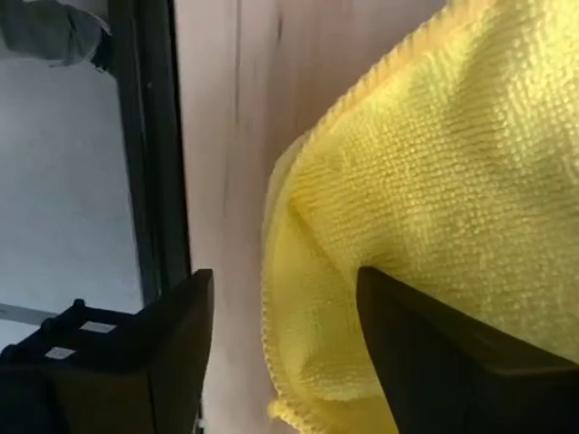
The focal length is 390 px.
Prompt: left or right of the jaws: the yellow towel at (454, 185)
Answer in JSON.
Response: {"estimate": "right"}

